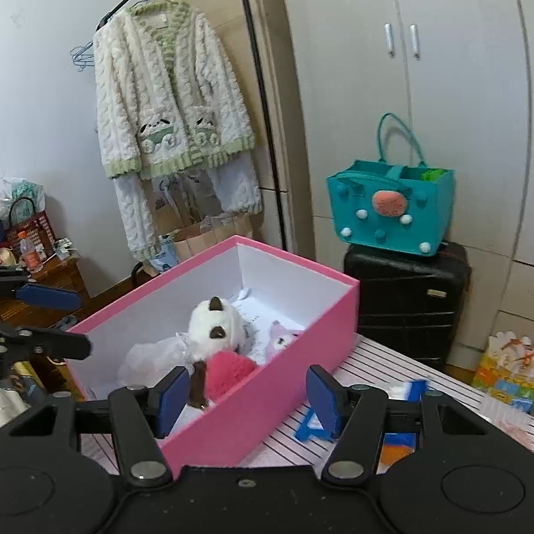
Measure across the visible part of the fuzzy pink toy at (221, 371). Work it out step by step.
Real size ≈ 5.7 cm
Edges: (204, 385), (243, 355)
Apparent size = √((243 - 204)² + (385 - 355)²) = 49 px
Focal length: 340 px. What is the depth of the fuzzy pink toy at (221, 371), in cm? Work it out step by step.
Distance from the camera = focal length · real size / apparent size = 340 · 5.7 / 49 = 39.6 cm
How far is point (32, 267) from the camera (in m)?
1.147
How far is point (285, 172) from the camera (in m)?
1.264
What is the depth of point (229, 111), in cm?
107.3
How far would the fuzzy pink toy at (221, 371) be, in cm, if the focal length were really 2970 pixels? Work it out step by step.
Distance from the camera = focal length · real size / apparent size = 2970 · 5.7 / 49 = 345.5 cm
